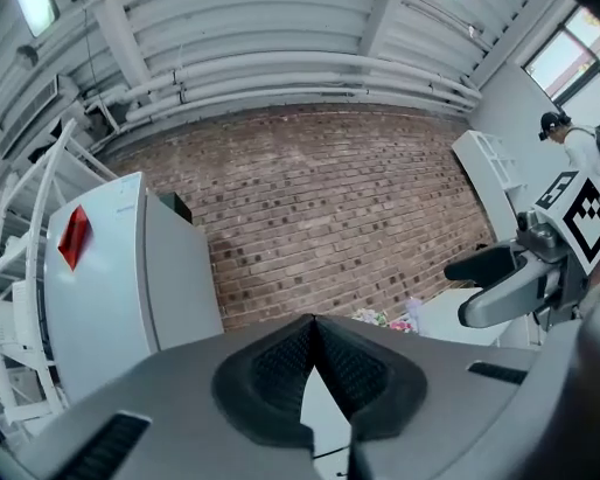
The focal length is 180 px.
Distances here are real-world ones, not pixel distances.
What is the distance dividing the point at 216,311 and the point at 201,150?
3.588 feet

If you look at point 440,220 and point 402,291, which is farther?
point 440,220

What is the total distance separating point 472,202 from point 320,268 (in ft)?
5.42

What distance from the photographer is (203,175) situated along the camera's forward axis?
3.565ft

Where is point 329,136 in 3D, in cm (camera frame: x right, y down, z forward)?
(22.3, -81.8, 124.6)

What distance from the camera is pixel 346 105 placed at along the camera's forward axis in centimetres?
137.3

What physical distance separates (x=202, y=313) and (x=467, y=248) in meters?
1.86

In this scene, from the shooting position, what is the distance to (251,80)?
3.231 ft

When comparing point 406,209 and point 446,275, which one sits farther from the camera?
point 406,209

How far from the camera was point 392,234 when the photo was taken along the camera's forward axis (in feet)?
3.56

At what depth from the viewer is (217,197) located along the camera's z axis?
1058 mm

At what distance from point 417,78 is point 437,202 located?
1.33m

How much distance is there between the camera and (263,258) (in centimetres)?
99.2

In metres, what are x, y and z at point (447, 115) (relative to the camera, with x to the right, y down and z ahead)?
(2.009, -1.724, 1.621)

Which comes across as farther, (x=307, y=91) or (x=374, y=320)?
(x=307, y=91)

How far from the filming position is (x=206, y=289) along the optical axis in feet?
2.54

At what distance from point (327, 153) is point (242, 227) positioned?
0.79 metres

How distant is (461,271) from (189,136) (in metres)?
1.70

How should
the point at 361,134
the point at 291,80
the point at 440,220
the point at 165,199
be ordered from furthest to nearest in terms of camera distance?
the point at 361,134, the point at 440,220, the point at 291,80, the point at 165,199

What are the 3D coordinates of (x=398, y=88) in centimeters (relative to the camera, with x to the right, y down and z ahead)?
(92.6, -147.3, 121.3)

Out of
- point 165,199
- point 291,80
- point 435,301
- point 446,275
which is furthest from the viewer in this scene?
point 291,80

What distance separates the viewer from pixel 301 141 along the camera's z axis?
1.21 meters

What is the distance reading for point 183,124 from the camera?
3.904 ft
